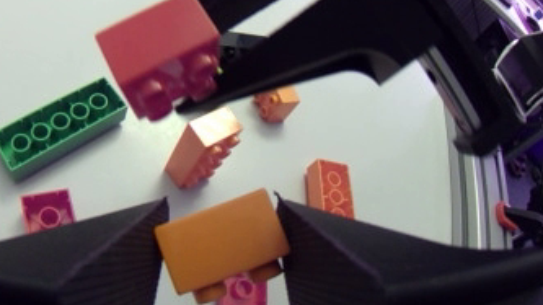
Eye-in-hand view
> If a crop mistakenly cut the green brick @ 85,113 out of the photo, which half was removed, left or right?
left
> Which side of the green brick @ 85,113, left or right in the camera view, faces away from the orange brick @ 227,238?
left
